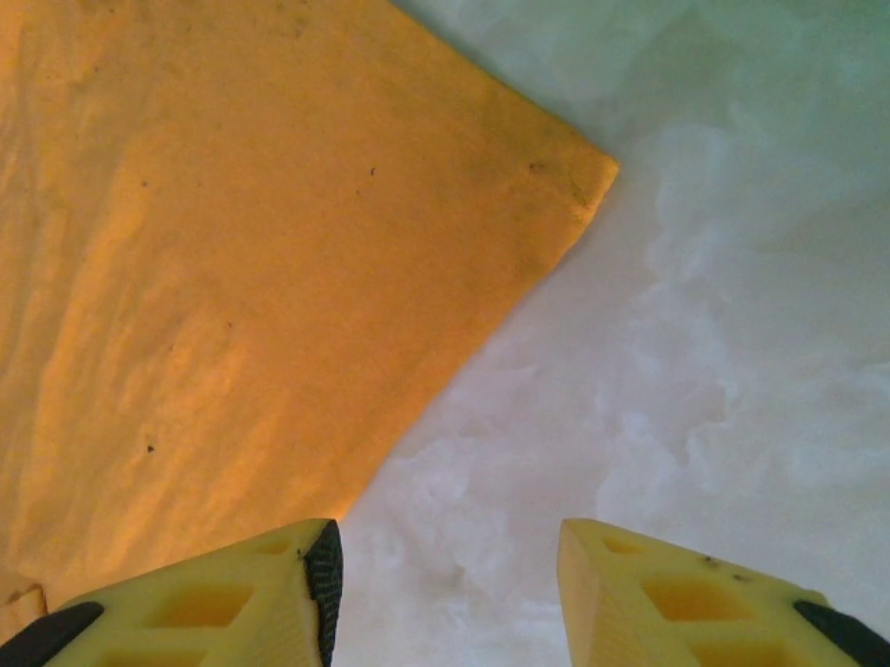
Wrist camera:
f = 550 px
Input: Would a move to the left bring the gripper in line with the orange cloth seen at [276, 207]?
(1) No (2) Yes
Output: 2
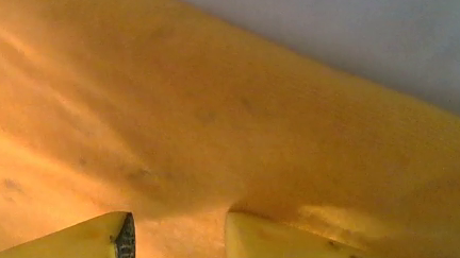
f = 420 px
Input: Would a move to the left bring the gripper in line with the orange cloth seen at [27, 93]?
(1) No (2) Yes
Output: 2
